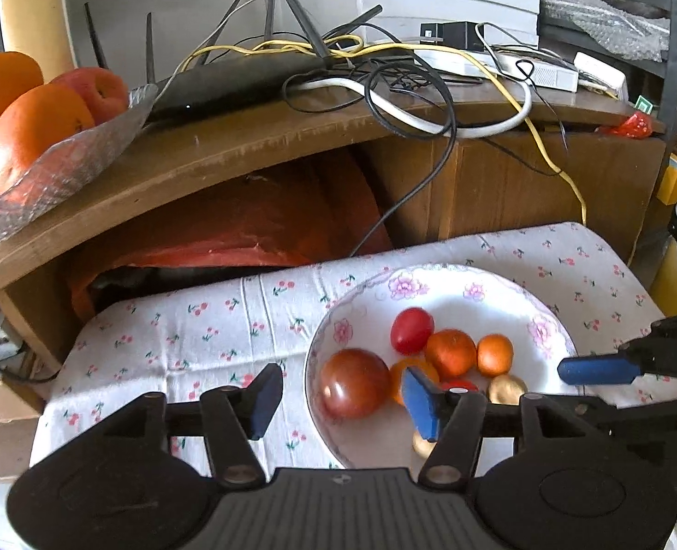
what's the gap in depth from the dark tomato at (354, 390) to the spot at (291, 51)
(Unit: inches)
6.7 inches behind.
Depth estimate for the plate at (450, 290), please. (Unit: inches)
I'd estimate 10.3 inches.
how far is it the spot at (578, 276) to the spot at (184, 288)
(Unit: inches)
That's roughly 15.3 inches.
Where along the depth axis is the spot at (362, 206), counting from the camera (inches)?
Maybe 16.2 inches.
I need the actual distance from the plate at (450, 290) to the dark tomato at (354, 390), not the on-screen one. (Unit: inches)
That's roughly 4.9 inches.
What's the 3D distance the spot at (366, 150) to the spot at (411, 68) (inches)?
The distance is about 8.5 inches.
Compute the depth of the spot at (184, 288) in camera coordinates. (Unit: inches)
Estimated at 12.4 inches.
